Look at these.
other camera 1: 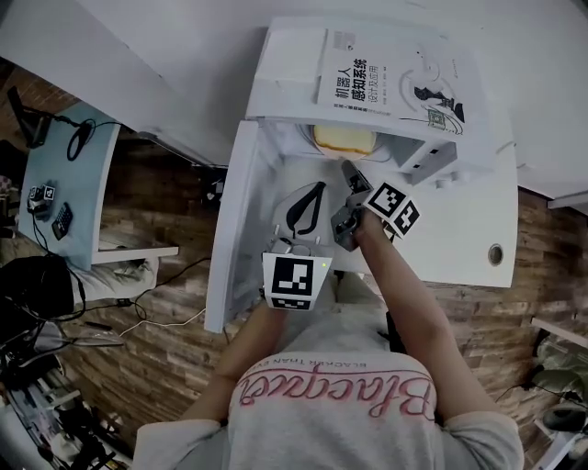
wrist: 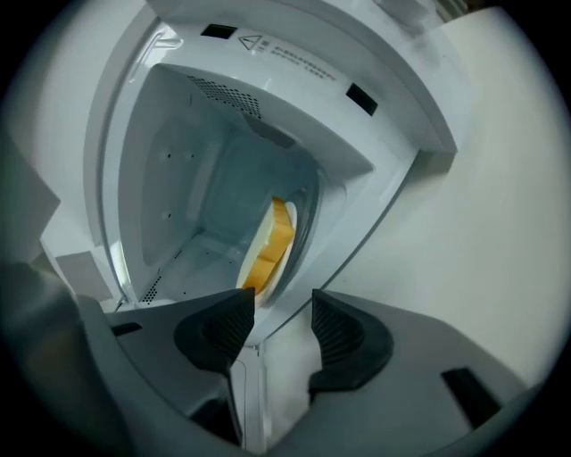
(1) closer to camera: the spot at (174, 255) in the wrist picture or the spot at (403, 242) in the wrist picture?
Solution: spot at (403, 242) in the wrist picture
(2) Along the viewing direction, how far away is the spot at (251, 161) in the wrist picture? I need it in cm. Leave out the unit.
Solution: 30.6
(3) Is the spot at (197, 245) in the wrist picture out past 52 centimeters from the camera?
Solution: no
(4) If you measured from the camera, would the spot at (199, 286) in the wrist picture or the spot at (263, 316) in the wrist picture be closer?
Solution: spot at (263, 316) in the wrist picture
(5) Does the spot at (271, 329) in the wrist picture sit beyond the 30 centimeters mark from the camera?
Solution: no
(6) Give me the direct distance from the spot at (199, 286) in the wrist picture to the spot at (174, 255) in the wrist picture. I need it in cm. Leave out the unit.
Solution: 9.7
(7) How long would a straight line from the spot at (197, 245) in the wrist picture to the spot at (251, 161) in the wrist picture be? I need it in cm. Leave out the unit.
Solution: 25.7
